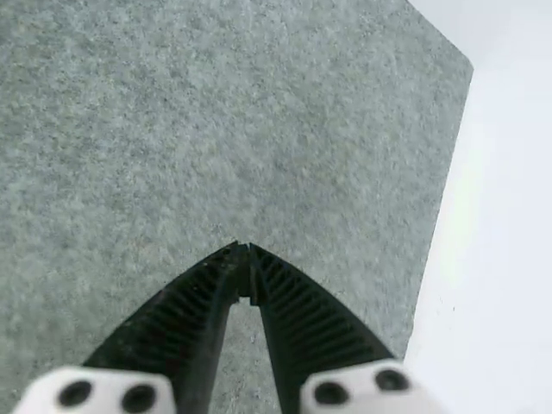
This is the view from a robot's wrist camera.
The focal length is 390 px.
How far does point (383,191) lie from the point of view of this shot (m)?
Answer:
About 0.358 metres
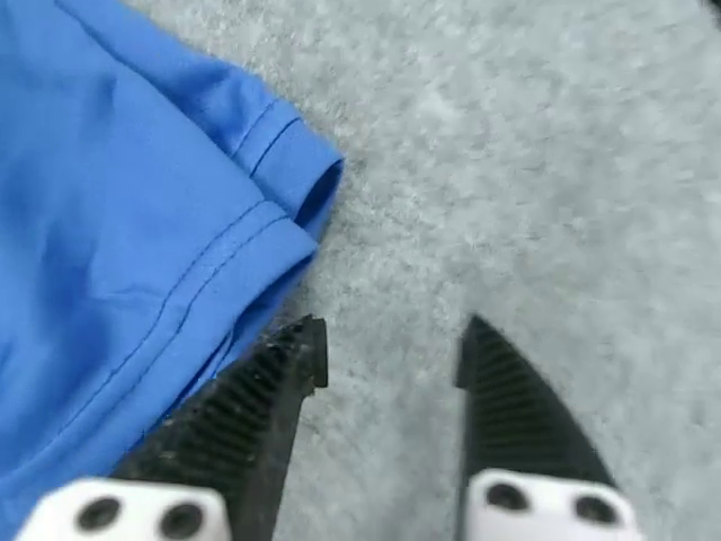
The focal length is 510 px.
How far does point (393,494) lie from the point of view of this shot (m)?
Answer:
About 0.179 metres
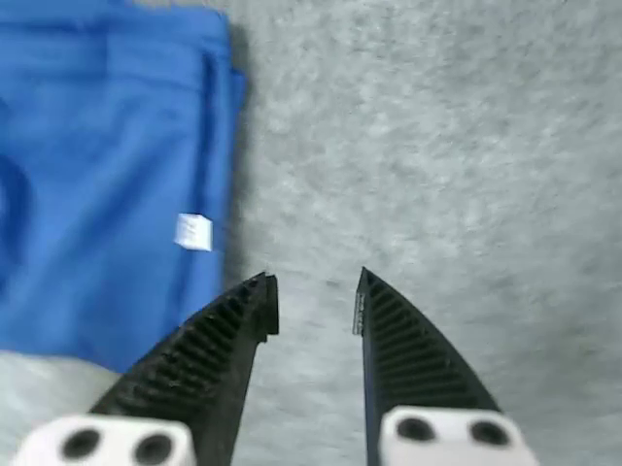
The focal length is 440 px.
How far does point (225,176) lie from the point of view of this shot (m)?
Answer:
About 0.210 metres
